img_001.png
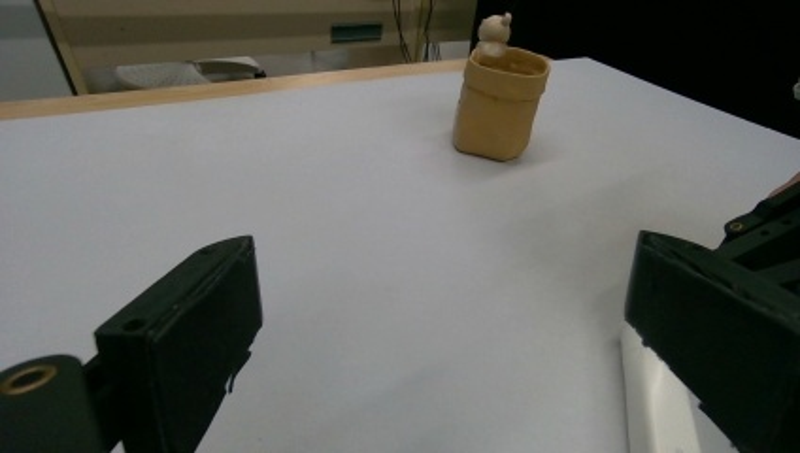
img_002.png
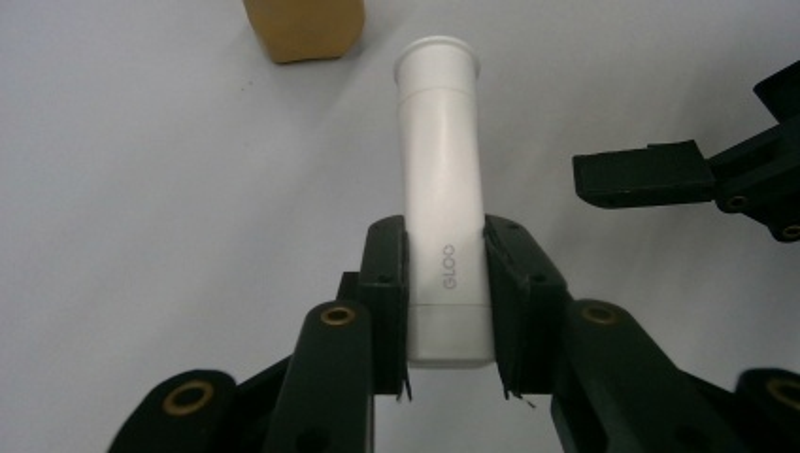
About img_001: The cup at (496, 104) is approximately 6.0 cm in width.
